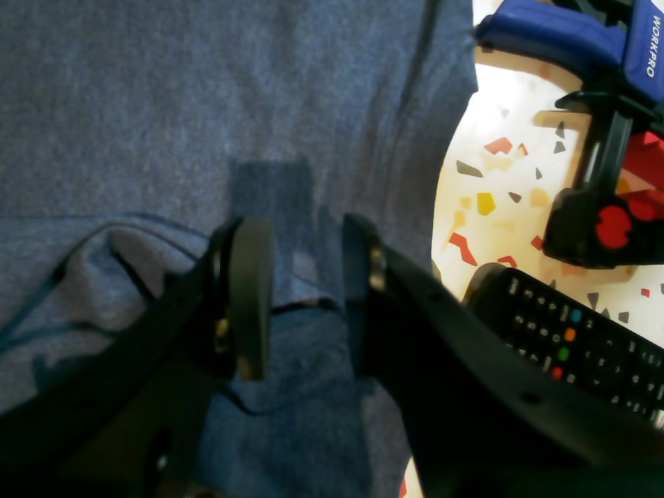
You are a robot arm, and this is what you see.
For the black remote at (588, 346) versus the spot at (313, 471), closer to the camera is the spot at (313, 471).
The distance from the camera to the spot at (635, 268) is 9.7 inches.
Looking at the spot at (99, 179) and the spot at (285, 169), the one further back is the spot at (285, 169).
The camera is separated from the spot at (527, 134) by 8.7 inches.
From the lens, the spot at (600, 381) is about 8.1 inches away.
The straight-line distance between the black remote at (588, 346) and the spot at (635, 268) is 3.1 inches.
